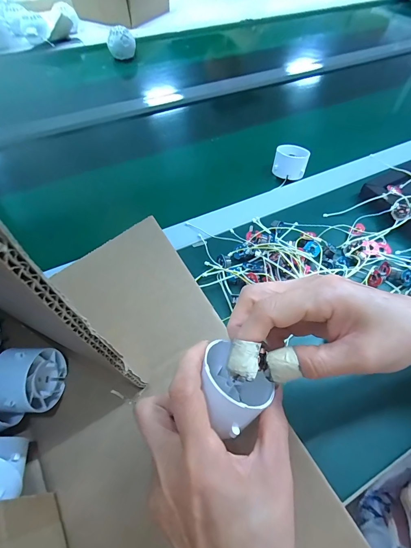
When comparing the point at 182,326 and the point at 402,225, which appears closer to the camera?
the point at 182,326

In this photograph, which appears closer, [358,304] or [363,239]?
[358,304]

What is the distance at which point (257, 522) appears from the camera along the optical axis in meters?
0.145

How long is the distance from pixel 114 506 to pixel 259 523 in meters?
0.128

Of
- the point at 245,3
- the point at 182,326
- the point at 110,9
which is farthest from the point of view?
the point at 245,3

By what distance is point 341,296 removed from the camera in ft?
0.533

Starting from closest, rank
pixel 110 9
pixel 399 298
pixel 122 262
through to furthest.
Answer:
pixel 399 298, pixel 122 262, pixel 110 9

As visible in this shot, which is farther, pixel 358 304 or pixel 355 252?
pixel 355 252

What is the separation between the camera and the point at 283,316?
0.164 m

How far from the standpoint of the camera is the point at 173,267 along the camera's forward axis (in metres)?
0.292

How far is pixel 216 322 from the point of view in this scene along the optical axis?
26.2cm

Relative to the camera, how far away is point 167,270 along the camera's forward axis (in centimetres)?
29.2

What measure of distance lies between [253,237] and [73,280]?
212mm

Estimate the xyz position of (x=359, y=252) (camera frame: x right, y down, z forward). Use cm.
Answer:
(19.1, -2.7, 37.5)

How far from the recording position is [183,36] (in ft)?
2.678

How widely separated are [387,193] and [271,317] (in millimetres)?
365

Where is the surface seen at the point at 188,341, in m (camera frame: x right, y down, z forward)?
(-0.015, 0.058, 0.260)

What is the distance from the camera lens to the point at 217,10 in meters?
1.230

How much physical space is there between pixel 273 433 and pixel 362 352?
0.225 feet

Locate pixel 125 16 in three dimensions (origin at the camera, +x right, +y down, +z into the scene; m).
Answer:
(-0.215, -0.694, 0.812)

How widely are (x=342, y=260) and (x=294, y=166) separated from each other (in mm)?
170

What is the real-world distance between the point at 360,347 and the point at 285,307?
0.151 feet

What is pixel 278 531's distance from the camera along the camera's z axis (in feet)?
0.476
